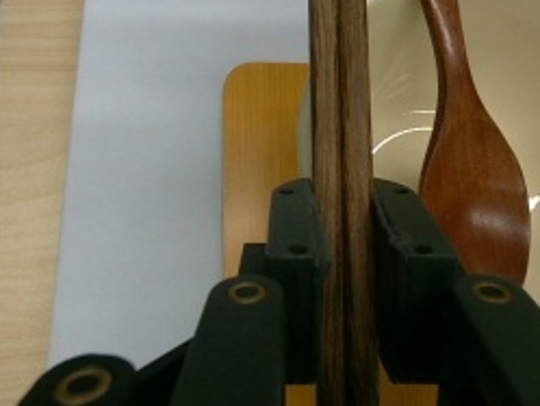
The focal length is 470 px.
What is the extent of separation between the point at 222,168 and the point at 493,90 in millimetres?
106

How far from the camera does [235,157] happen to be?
184mm

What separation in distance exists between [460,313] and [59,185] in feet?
0.579

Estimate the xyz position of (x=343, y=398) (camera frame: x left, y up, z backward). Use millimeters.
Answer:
(-13, -35, -84)

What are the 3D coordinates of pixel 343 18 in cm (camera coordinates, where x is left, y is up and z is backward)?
(-1.5, 3.7, -9.2)

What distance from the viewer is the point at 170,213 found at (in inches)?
7.07

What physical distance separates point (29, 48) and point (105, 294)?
12.3 centimetres

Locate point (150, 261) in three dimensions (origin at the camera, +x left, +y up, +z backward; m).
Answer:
(0.043, -0.021, -0.174)

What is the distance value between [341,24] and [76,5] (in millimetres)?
178

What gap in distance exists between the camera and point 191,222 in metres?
0.179

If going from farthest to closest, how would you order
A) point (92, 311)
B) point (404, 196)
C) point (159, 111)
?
point (159, 111)
point (92, 311)
point (404, 196)

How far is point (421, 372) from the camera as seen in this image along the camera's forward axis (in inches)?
3.07

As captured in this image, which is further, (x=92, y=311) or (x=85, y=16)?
(x=85, y=16)

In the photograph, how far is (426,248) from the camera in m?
0.075

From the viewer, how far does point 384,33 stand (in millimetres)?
141

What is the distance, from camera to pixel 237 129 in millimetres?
187

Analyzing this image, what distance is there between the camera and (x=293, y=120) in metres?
0.189

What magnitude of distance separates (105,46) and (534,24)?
0.163 metres

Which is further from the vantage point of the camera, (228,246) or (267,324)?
(228,246)

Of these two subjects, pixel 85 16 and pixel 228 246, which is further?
pixel 85 16

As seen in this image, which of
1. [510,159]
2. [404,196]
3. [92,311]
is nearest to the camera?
[404,196]

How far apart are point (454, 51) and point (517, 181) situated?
1.83 inches

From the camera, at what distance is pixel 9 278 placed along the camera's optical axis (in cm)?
18.8
